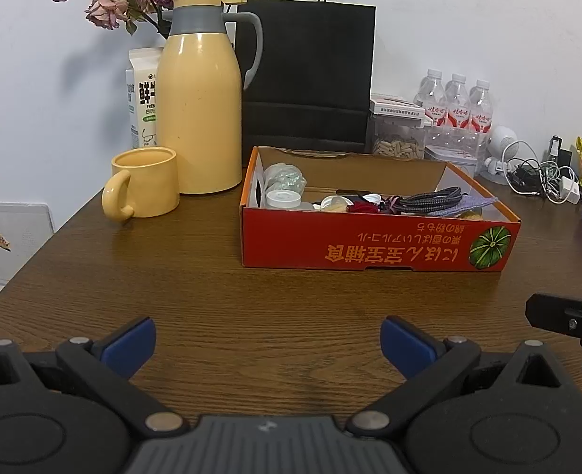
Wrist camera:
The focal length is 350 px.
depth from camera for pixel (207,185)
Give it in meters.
Roughly 0.529 m.
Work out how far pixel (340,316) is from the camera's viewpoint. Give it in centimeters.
Estimated at 31.4 cm.
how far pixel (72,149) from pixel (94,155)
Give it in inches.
The distance is about 2.7 in.
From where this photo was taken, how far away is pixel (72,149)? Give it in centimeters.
Pixel (72,149) sits about 75.4 cm away.
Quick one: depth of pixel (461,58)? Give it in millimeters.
That's 660 mm.
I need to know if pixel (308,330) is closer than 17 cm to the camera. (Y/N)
N
